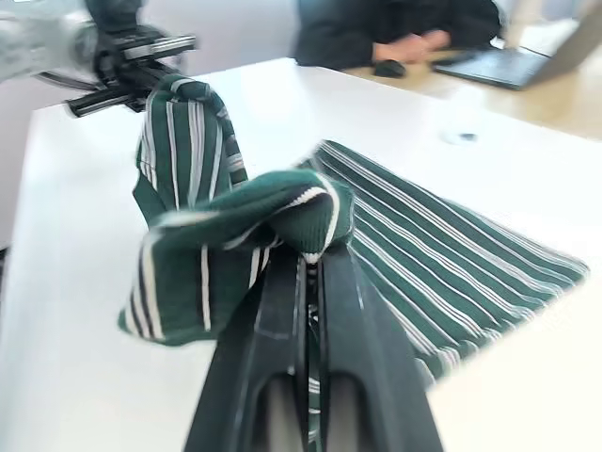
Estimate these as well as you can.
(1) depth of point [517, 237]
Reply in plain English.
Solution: Roughly 0.266 m.
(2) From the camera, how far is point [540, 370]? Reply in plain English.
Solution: About 0.185 m from the camera.
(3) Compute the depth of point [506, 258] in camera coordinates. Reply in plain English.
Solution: It's 0.249 m away.
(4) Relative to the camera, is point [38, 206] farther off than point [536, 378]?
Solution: Yes.
